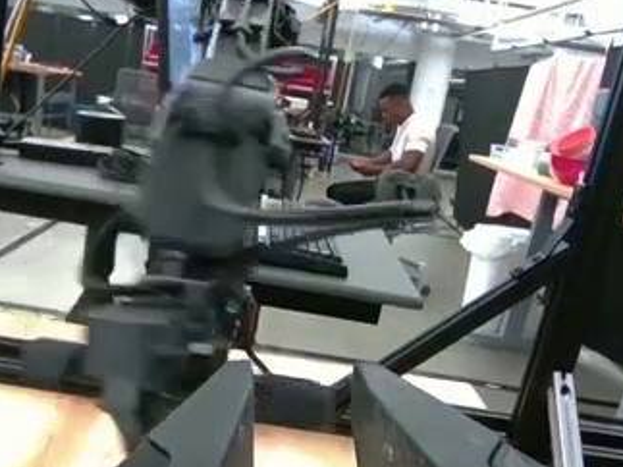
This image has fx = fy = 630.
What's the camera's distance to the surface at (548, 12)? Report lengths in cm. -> 497.3 centimeters
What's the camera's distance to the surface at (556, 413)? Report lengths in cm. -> 63.5 centimeters
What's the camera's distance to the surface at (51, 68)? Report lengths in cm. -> 461.5 centimeters
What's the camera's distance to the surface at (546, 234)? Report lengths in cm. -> 338.2 centimeters
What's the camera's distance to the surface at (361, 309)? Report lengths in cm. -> 97.0 centimeters
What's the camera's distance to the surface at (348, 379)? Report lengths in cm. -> 64.9 centimeters
